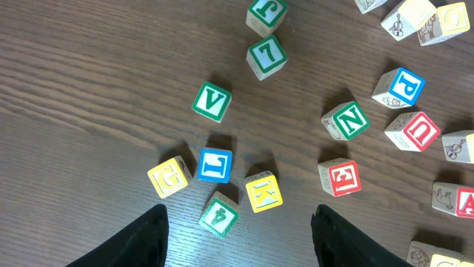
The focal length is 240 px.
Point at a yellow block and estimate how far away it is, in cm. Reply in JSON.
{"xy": [262, 188], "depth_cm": 23.3}
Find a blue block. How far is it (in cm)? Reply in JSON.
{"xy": [215, 167], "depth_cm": 23.2}
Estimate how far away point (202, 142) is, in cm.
26.2
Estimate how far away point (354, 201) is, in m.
0.27
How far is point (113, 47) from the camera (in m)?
0.26
